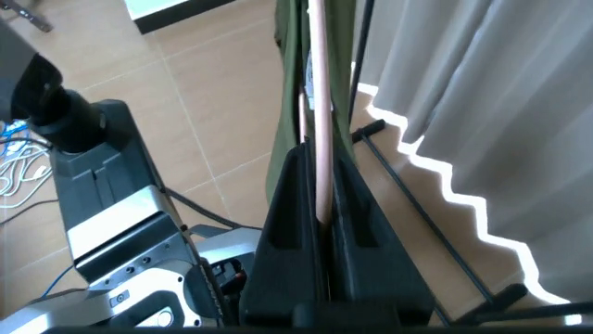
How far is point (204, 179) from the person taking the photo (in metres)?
1.173

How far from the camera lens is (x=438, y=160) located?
1.084 meters

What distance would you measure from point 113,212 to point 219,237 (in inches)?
16.12

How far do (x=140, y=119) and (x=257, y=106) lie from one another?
53.0 cm

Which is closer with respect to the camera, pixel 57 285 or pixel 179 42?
pixel 57 285

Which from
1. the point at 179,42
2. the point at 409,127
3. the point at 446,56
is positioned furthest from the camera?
the point at 179,42

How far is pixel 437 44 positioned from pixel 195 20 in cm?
128.7

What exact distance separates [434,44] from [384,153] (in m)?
0.441

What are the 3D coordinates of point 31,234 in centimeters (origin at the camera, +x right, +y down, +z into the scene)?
(-98.0, 25.0, 109.8)

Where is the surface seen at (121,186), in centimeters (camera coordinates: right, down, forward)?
(-25.9, 3.0, 44.6)

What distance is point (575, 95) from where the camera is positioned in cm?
57.9

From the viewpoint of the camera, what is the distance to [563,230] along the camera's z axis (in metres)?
0.791

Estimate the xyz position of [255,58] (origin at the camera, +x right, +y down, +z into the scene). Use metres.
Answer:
(-0.191, -0.513, 1.432)

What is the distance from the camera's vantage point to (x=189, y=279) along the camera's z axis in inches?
15.35

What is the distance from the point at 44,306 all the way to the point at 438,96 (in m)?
1.031

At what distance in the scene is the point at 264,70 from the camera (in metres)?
1.392

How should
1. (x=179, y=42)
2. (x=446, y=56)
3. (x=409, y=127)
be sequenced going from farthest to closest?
(x=179, y=42)
(x=409, y=127)
(x=446, y=56)

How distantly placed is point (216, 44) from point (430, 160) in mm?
1142

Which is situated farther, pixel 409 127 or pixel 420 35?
pixel 409 127

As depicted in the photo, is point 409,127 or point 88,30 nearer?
point 409,127

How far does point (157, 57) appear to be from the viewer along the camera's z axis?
1.493 metres

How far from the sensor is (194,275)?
0.397 metres

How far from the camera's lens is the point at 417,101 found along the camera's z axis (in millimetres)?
1014
